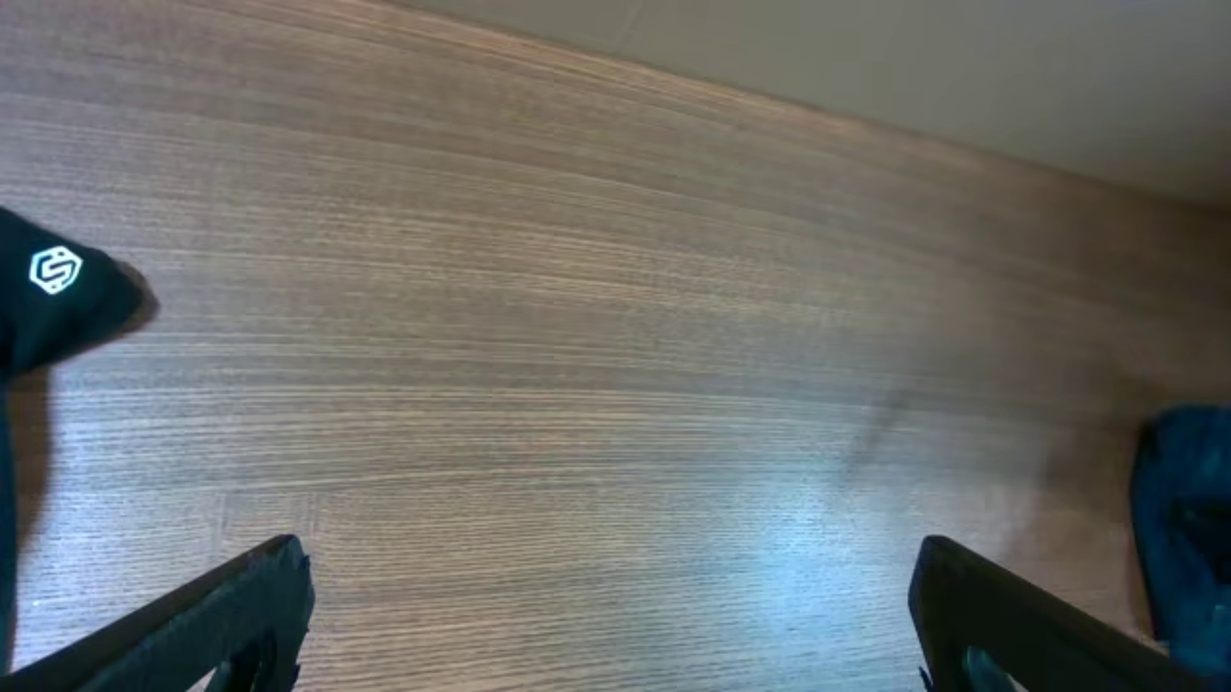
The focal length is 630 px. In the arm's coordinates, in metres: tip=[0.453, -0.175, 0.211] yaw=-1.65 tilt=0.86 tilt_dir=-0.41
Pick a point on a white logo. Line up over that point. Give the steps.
White logo: at (52, 266)
Where the gripper would land: (441, 567)
Error right in the picture ≈ -0.169 m
Error up in the picture ≈ 0.113 m
Picture right, in the arm's axes = (cos(yaw), sin(yaw)) = (cos(-1.65), sin(-1.65)) = (-0.079, -0.997)
Picture up, in the arm's axes = (-sin(yaw), cos(yaw)) = (0.997, -0.079)
Move = error right × picture right + error up × picture up = -0.169 × (-0.079, -0.997) + 0.113 × (0.997, -0.079) = (0.126, 0.160) m
Goal = tip + move = (0.453, -0.175) + (0.126, 0.160) = (0.579, -0.015) m
Distance to move = √(0.126² + 0.160²) = 0.204 m
Already lined up (within 0.02 m)? 0.204 ≥ 0.02, so no
